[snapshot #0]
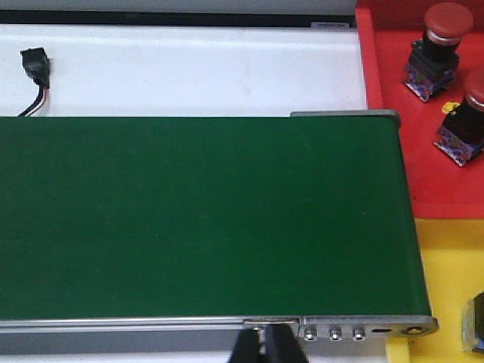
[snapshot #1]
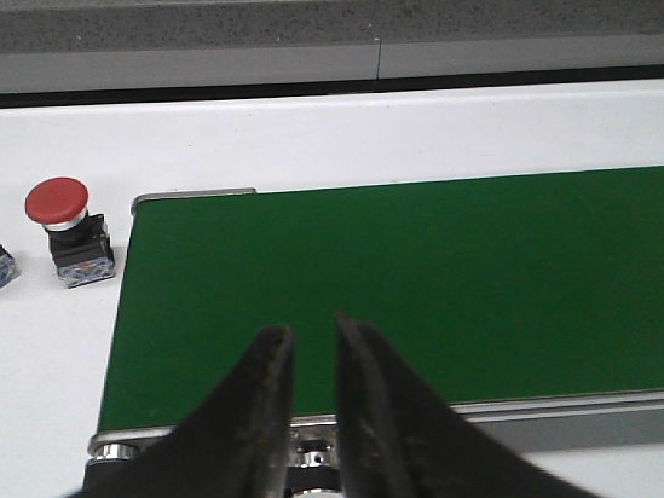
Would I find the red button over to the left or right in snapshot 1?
left
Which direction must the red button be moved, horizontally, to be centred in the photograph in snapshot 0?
left
